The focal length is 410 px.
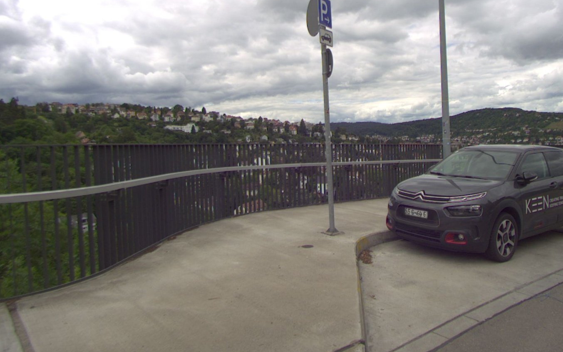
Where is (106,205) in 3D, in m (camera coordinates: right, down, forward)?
(-1.85, 0.30, 4.56)

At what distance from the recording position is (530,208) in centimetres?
554

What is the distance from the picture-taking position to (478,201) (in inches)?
204

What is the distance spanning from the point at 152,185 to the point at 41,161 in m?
1.82

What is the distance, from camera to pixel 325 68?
5.84 meters

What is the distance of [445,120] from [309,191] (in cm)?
542

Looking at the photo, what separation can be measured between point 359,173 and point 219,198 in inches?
150

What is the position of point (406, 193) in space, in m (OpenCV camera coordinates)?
(1.77, 0.24, 5.75)

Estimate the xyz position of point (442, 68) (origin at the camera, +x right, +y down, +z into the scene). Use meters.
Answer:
(4.73, -3.02, 11.64)

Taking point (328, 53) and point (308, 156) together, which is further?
point (308, 156)

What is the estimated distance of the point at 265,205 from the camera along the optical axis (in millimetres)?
8286

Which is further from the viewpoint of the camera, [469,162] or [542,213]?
[469,162]

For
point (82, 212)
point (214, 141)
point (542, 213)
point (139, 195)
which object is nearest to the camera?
point (82, 212)

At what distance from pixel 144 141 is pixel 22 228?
565 centimetres

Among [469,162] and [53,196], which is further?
[469,162]

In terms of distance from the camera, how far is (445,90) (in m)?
11.7

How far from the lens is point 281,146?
8464 millimetres

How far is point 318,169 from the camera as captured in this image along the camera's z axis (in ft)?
29.7

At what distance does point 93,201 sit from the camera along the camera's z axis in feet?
14.1

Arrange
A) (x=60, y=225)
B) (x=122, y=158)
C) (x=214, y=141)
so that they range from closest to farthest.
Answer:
1. (x=122, y=158)
2. (x=214, y=141)
3. (x=60, y=225)

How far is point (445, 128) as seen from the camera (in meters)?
11.8

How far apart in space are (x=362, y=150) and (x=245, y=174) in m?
3.19

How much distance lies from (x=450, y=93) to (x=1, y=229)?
37.1 ft
